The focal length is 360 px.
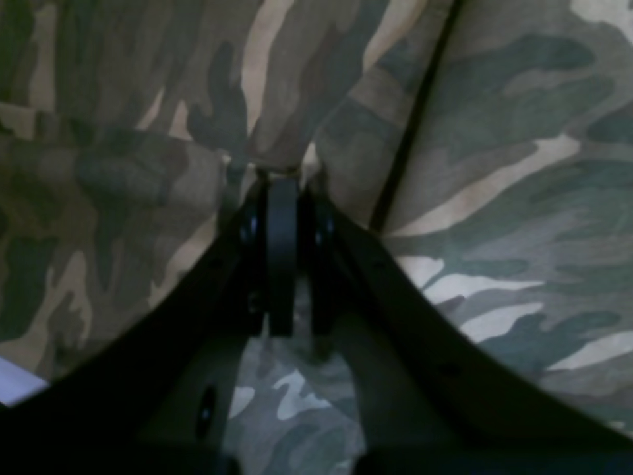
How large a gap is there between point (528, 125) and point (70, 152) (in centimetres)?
14.3

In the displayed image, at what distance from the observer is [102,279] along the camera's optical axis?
0.433ft

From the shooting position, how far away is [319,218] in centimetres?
9.5

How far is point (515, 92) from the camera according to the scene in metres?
0.102

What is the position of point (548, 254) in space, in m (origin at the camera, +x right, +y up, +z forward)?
(0.073, -0.005, 0.117)

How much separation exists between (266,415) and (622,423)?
12.8 centimetres

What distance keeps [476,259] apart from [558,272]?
2.5 centimetres

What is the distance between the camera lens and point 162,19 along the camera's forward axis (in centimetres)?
10.5

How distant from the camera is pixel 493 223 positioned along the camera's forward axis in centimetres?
11.5

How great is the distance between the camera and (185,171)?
0.375 ft

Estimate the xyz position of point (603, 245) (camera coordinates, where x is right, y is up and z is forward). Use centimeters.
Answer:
(8.7, -0.3, 11.5)

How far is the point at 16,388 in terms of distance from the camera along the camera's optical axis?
15.1cm

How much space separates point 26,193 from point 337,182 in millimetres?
110

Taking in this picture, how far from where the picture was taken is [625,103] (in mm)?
102

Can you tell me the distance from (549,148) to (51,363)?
0.195m

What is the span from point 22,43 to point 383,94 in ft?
0.384

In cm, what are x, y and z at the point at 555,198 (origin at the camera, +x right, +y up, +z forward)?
(7.1, 1.1, 11.1)

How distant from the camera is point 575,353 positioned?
127mm

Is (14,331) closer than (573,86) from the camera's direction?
No
